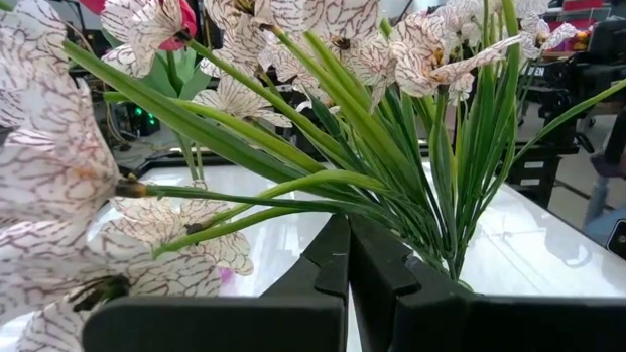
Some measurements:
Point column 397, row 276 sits 65mm from the camera.
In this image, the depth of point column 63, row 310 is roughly 66mm.
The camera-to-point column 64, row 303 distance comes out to 66mm.
